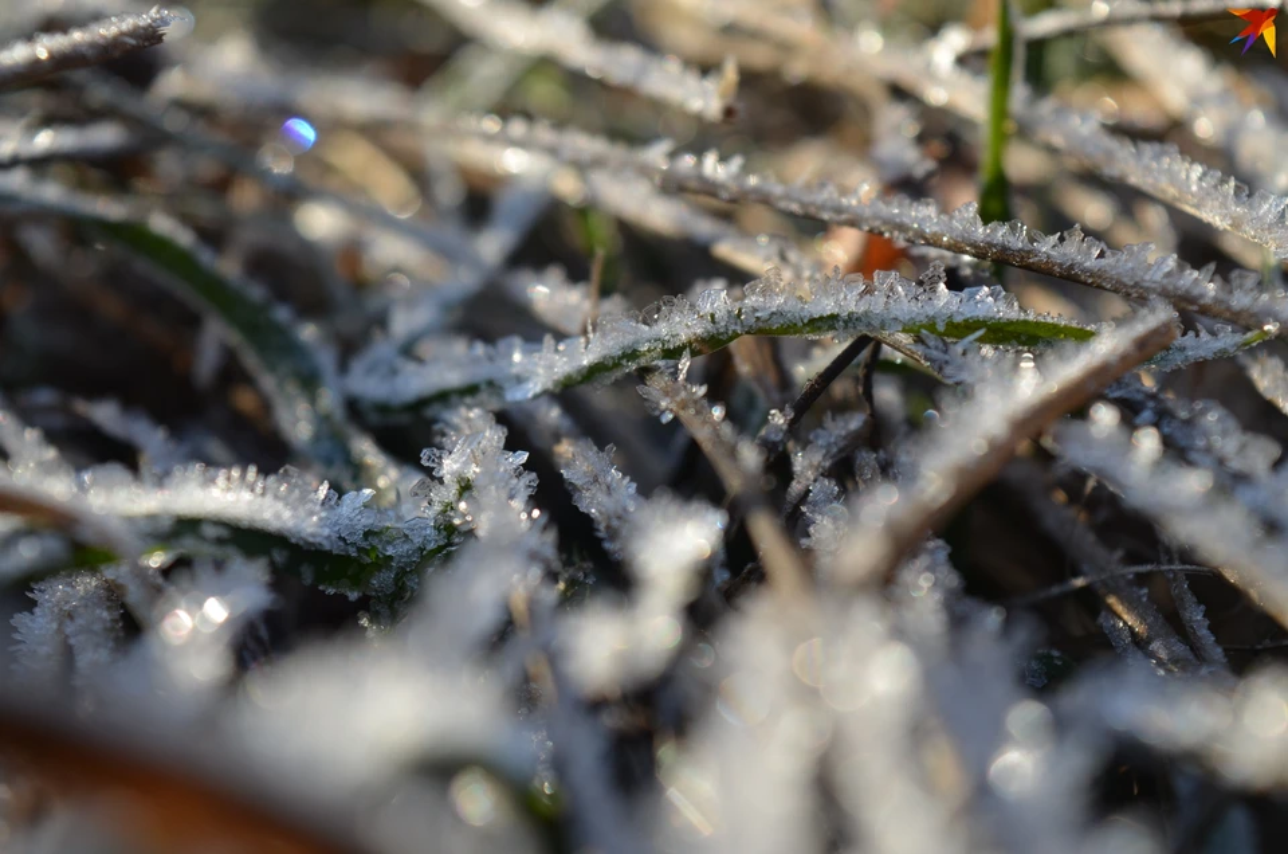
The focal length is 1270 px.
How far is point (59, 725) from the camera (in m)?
0.066
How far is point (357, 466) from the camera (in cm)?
11.0
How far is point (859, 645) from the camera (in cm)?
6.9
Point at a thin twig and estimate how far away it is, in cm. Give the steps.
Position in the image: (985, 445)
Opposite edges: (832, 571), (1167, 310)
Size in pixels = sqrt((1167 - 832)^2 + (571 - 310)^2) = 425 px
True size ≈ 2.6 cm
Depth = focal length * true size / size in pixels = 1270 * 2.6 / 425 = 7.8 cm
